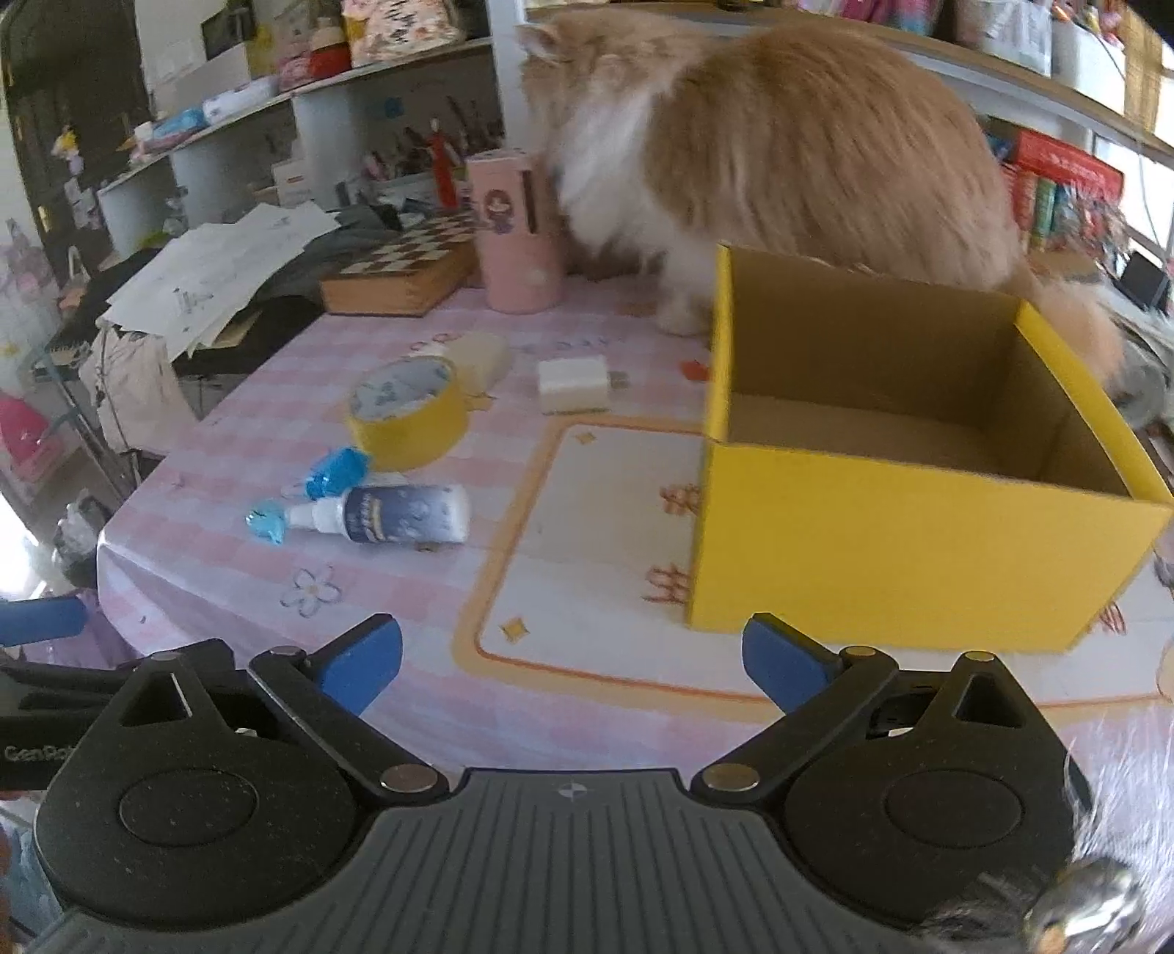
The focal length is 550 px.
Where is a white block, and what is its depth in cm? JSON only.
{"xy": [572, 385], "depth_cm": 38.8}
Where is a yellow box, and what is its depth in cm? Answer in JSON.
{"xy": [919, 472], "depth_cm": 16.4}
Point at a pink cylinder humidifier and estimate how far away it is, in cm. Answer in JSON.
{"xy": [519, 230], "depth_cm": 47.5}
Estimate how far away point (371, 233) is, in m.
0.65
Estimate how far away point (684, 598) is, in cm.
27.8
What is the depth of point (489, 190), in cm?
45.4
